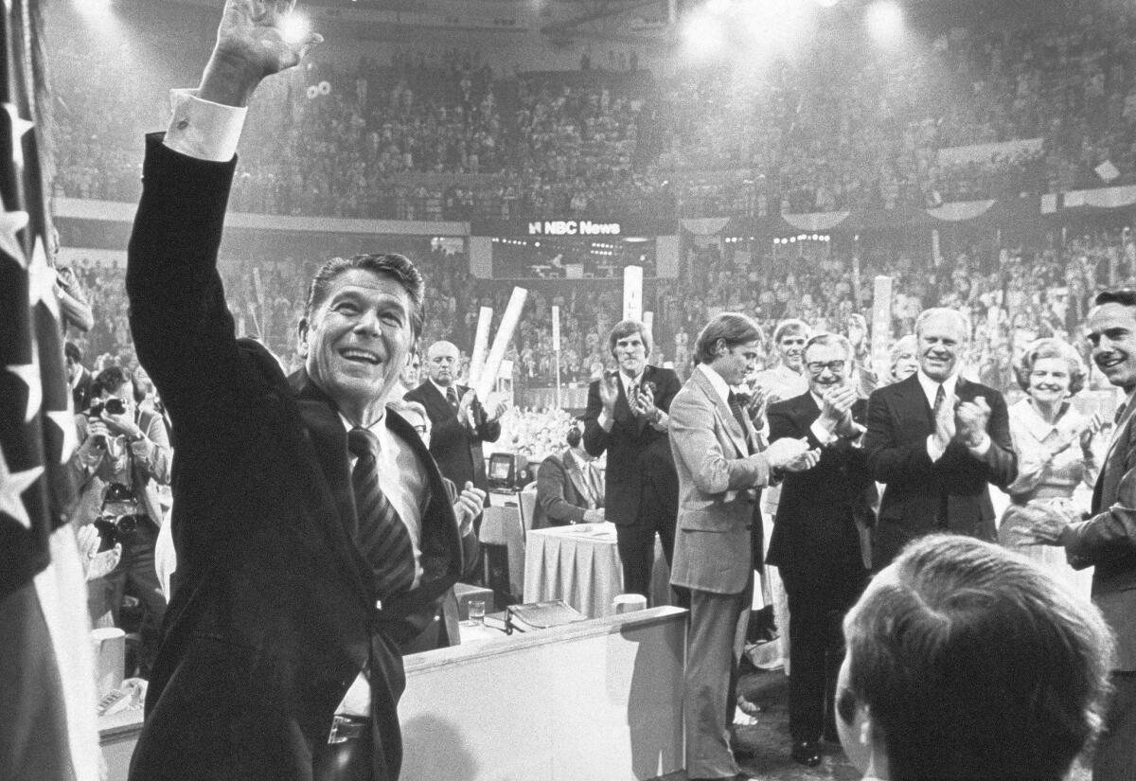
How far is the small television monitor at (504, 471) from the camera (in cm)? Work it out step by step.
Opposite edges: (502, 452), (502, 488)
Physical size ≈ 23.2 cm
Apparent size = 488 − 452 = 36 px
Focal length ≈ 1040 px
Distance = focal length × physical size / apparent size = 1040 × 23.2 / 36 = 670.2 cm
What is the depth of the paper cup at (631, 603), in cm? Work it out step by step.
Opposite edges: (612, 605), (647, 600)
Physical size ≈ 11.4 cm
Apparent size = √((647 − 612)² + (605 − 600)²) = 35 px
Distance = focal length × physical size / apparent size = 1040 × 11.4 / 35 = 338.7 cm
